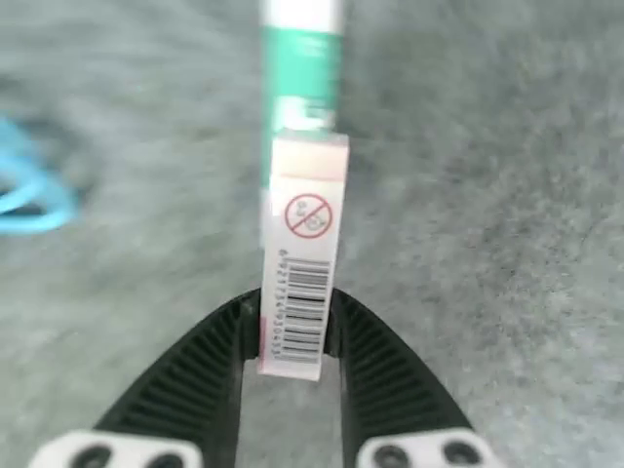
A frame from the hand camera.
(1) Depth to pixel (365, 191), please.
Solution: Approx. 16.4 cm
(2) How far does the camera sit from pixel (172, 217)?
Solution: Approx. 16.9 cm
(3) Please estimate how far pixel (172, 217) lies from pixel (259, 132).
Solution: Approx. 4.8 cm
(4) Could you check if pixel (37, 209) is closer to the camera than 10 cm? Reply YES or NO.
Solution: NO
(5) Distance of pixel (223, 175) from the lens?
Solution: Approx. 16.3 cm
